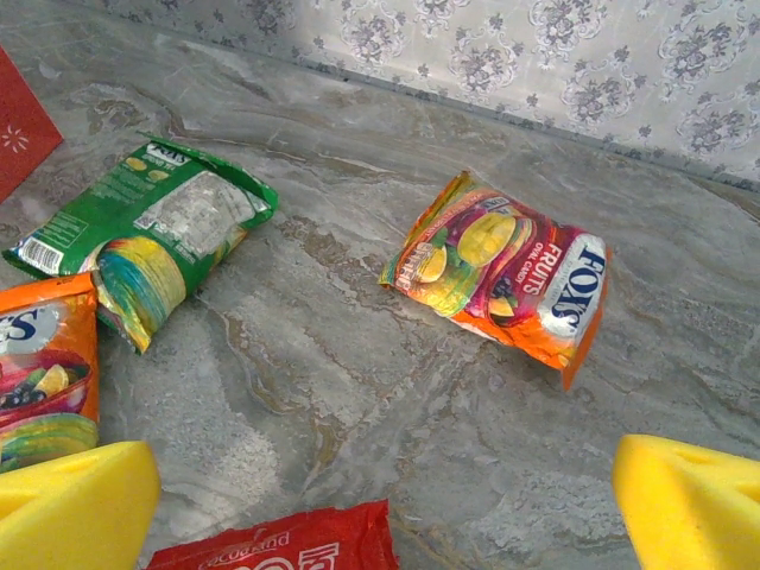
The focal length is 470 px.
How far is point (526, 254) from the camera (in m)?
0.33
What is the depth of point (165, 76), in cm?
45.9
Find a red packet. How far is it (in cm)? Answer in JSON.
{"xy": [286, 550], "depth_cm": 20.3}
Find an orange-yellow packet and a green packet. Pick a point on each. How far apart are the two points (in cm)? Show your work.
Orange-yellow packet: at (499, 273), depth ~ 32.7 cm
Green packet: at (156, 232), depth ~ 30.7 cm
Difference across the image ~ 23.4 cm
Depth difference = 32.7 - 30.7 = 2.0 cm
Straight-line distance = sqrt(difference across the image**2 + depth difference**2) = sqrt(23.4**2 + 2.0**2) = 23.5 cm
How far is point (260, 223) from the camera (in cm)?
37.1
